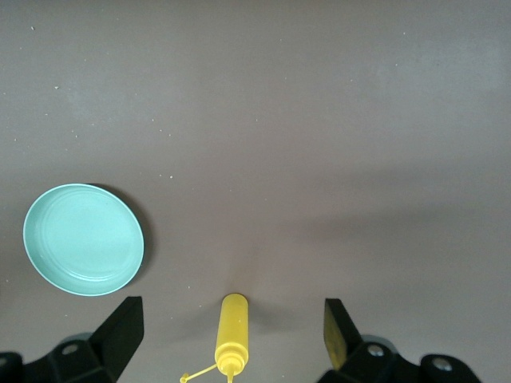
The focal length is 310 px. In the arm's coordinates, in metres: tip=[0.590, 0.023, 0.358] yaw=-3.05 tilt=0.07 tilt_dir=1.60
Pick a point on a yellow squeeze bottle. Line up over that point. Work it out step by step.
Yellow squeeze bottle: pixel (231, 353)
Going straight down, the gripper lands at: (249, 189)
Gap right in the image ≈ -0.024 m
Gap up in the image ≈ -0.196 m
Image right, in the arm's axes = (cos(yaw), sin(yaw)) = (cos(-3.05), sin(-3.05)) = (-0.996, -0.091)
Image up, in the arm's axes = (-sin(yaw), cos(yaw)) = (0.091, -0.996)
Move = gap right × image right + gap up × image up = -0.024 × (-0.996, -0.091) + (-0.196) × (0.091, -0.996) = (0.006, 0.197) m
Target = tip + move = (0.590, 0.023) + (0.006, 0.197) = (0.596, 0.220) m
Distance to move = √(0.006² + 0.197²) = 0.197 m
Lined up before moving (within 0.02 m)? 0.197 ≥ 0.02, so no
